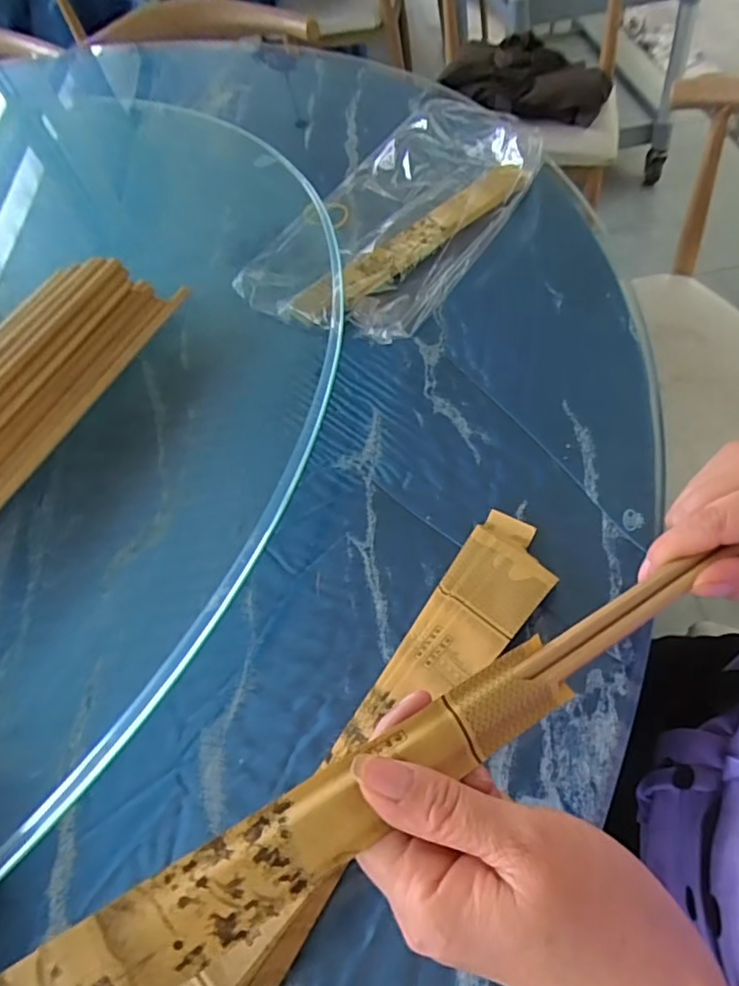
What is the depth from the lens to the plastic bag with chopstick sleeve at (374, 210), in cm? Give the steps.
Edges: (306, 324), (516, 122)
Actual span across the line of sight: about 25.9 cm
Span in pixels = sqrt((516 - 306)^2 + (324 - 122)^2) = 291 px
Focal length: about 580 px
Distance = focal length * actual span / span in pixels = 580 * 25.9 / 291 = 51.6 cm
